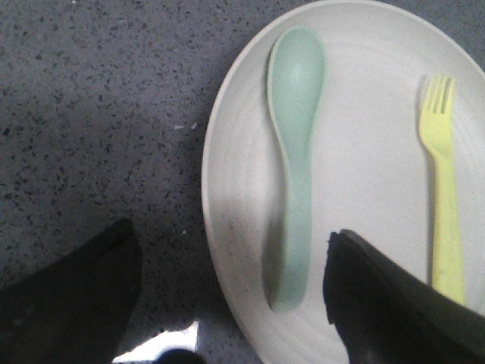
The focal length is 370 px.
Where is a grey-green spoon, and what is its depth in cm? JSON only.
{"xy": [297, 58], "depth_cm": 20.2}
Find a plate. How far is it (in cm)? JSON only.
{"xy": [373, 177], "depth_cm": 22.9}
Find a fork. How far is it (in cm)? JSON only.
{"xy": [435, 115], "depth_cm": 24.3}
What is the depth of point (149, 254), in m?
0.173
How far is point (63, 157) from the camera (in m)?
0.169
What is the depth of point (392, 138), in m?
0.242
